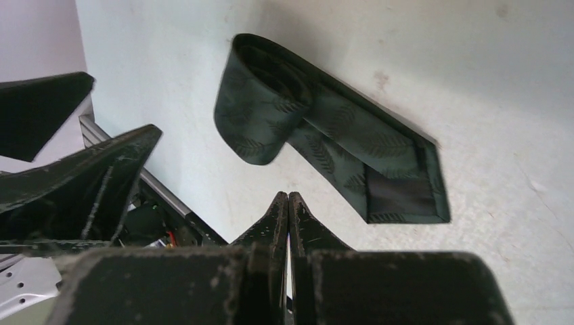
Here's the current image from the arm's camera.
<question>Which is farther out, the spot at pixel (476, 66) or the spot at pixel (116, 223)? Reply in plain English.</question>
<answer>In this photo, of the spot at pixel (476, 66) and the spot at pixel (116, 223), the more distant one is the spot at pixel (116, 223).</answer>
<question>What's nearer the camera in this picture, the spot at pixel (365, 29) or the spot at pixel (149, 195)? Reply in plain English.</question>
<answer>The spot at pixel (365, 29) and the spot at pixel (149, 195) differ in depth, and the closer of them is the spot at pixel (365, 29).</answer>
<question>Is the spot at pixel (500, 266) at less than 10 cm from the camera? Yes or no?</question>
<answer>no</answer>
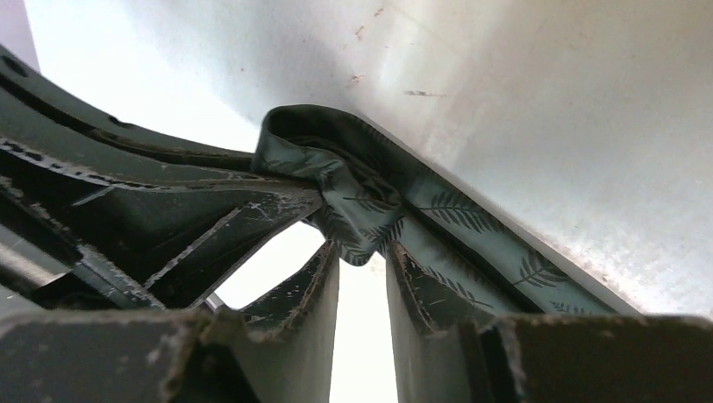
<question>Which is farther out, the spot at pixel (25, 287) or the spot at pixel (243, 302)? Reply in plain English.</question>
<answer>In this photo, of the spot at pixel (25, 287) and the spot at pixel (243, 302), the more distant one is the spot at pixel (243, 302).</answer>
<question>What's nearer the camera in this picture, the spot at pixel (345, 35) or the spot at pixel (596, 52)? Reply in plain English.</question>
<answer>The spot at pixel (345, 35) and the spot at pixel (596, 52) differ in depth, and the closer of them is the spot at pixel (596, 52).</answer>
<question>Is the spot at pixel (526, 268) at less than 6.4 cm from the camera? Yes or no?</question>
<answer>no</answer>
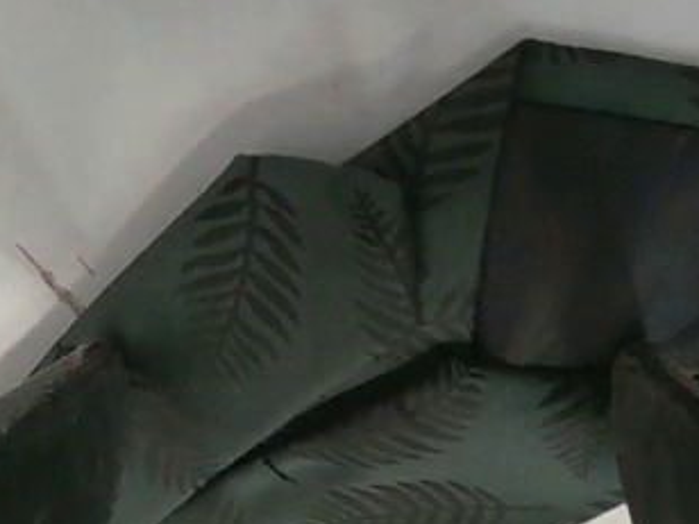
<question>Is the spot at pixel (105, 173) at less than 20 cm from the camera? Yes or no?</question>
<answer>yes</answer>
